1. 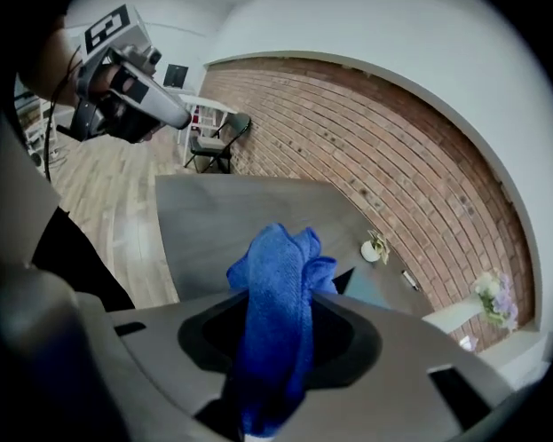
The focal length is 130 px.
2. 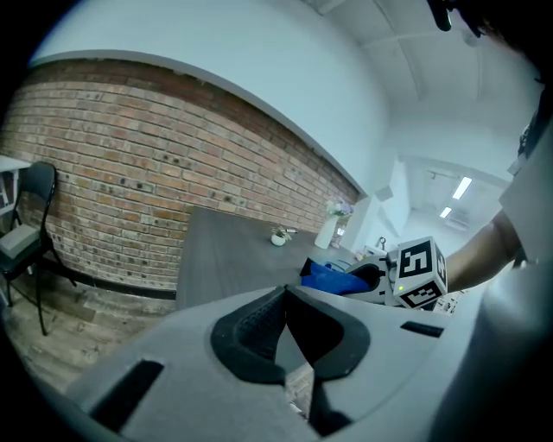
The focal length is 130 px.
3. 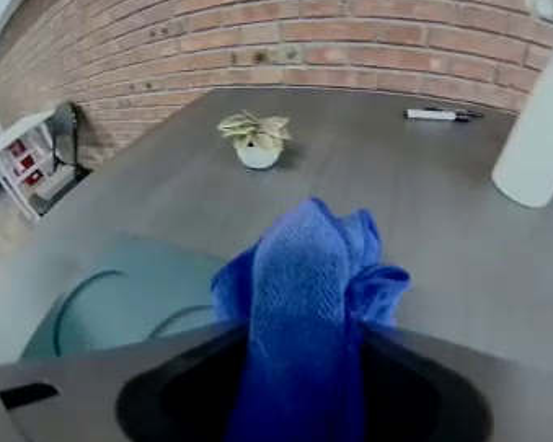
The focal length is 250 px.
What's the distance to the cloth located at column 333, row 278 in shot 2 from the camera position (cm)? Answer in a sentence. The depth is 22.8 cm.
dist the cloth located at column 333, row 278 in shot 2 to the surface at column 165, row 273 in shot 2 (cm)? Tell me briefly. About 101.0 cm apart.
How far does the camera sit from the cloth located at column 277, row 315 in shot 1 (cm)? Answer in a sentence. I'd say 6.7 cm.
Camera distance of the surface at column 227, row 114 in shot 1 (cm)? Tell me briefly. Approximately 129.2 cm.
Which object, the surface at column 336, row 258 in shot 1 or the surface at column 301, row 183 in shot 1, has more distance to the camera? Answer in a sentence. The surface at column 301, row 183 in shot 1 is deeper.
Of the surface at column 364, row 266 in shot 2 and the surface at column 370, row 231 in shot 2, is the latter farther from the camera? yes
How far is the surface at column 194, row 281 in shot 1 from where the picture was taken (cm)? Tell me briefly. Roughly 13.9 cm.
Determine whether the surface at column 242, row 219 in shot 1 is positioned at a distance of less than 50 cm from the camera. yes
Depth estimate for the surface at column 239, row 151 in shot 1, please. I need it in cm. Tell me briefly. Maybe 135.7 cm.
